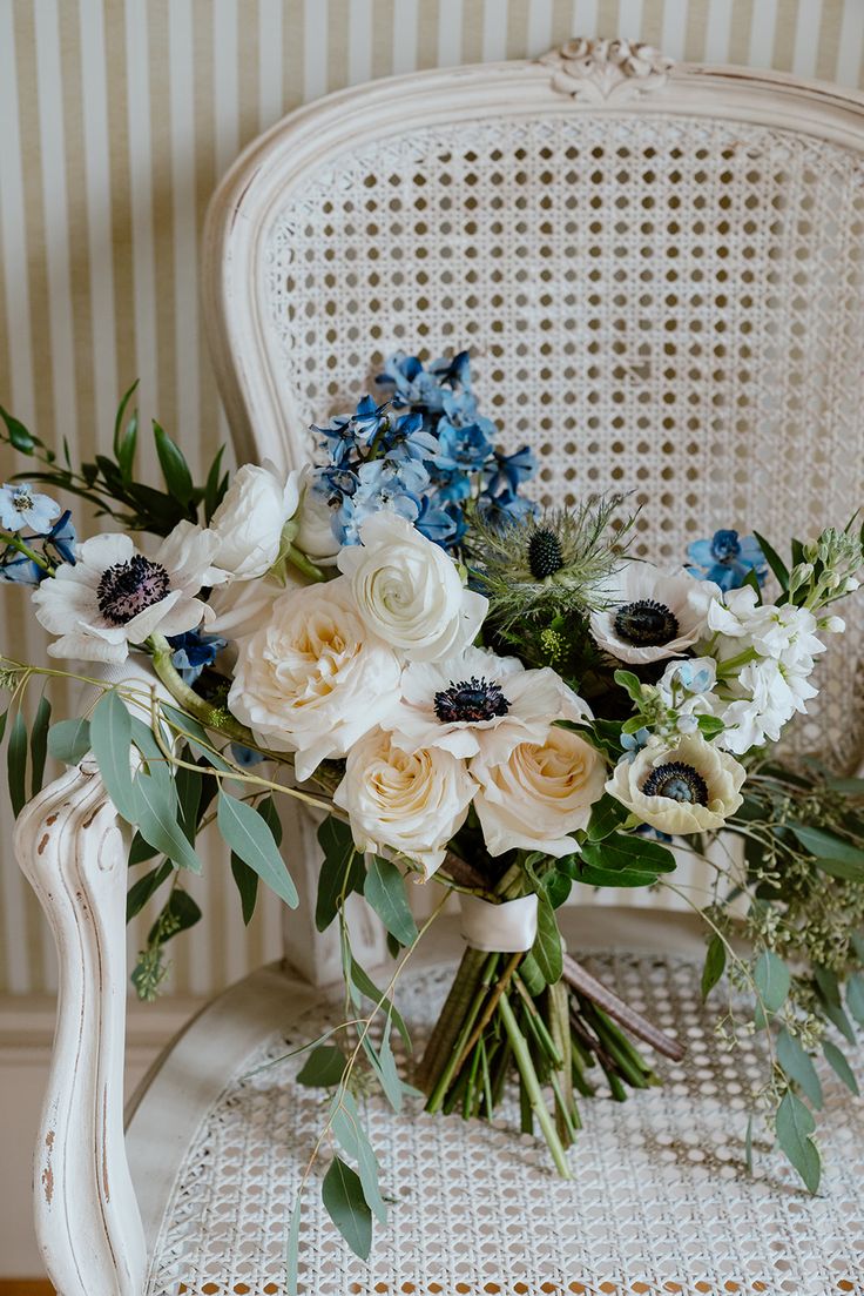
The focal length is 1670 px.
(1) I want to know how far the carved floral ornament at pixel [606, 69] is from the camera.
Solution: approximately 100.4 centimeters
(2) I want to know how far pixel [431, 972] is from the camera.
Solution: approximately 104.3 centimeters
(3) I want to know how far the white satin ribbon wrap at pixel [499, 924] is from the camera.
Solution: approximately 83.8 centimeters
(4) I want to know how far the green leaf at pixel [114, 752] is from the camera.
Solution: approximately 73.2 centimeters
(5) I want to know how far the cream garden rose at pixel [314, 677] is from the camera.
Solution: approximately 75.4 centimeters
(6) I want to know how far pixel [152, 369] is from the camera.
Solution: approximately 114.6 centimeters
